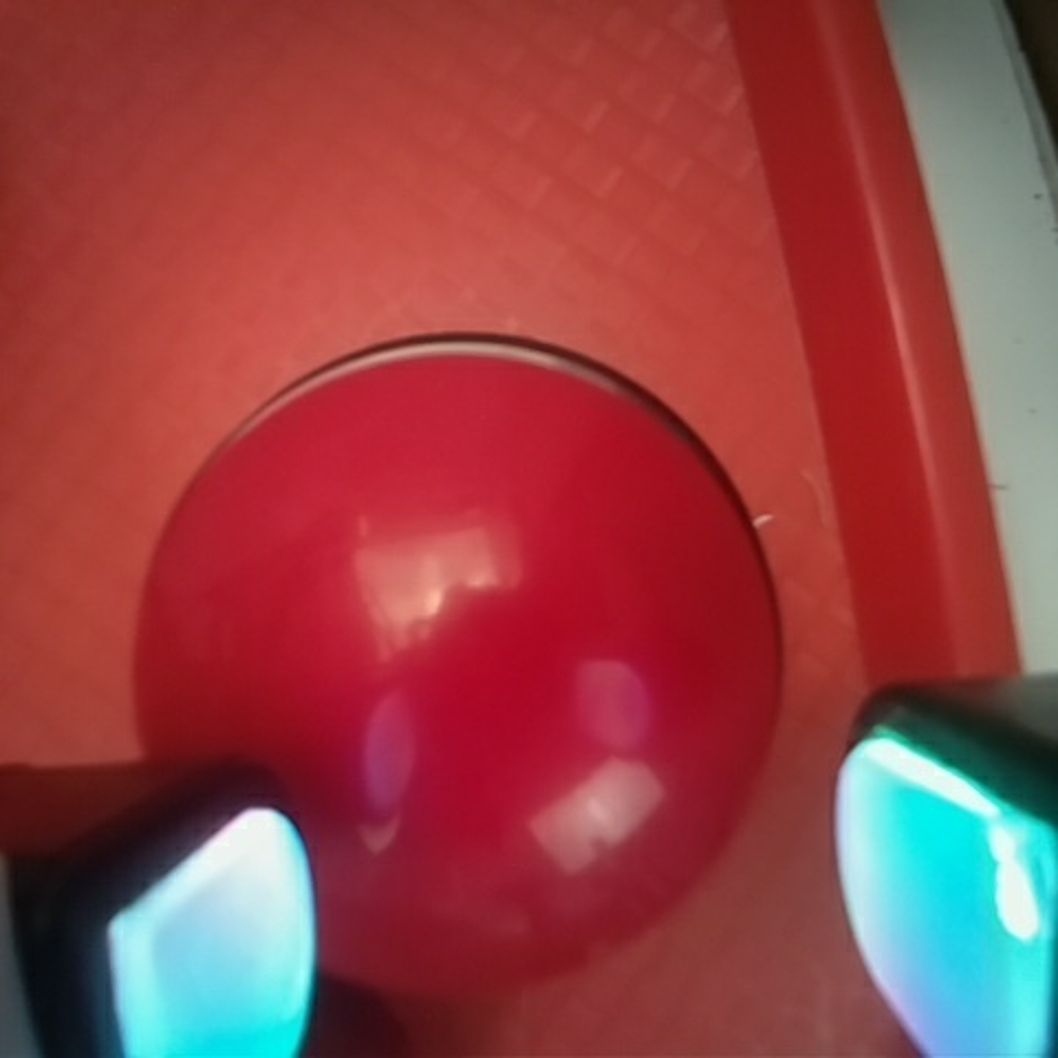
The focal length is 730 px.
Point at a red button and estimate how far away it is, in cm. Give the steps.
Pixel: (463, 664)
Edge pixels: (264, 411), (677, 898)
Size in the image = sqrt((677 - 264)^2 + (898 - 411)^2) = 639 px
True size ≈ 7.1 cm
Distance from the camera = focal length * true size / size in the image = 730 * 7.1 / 639 = 8.1 cm
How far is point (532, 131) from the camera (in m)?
0.115
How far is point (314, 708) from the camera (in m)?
0.074
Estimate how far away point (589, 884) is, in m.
0.078
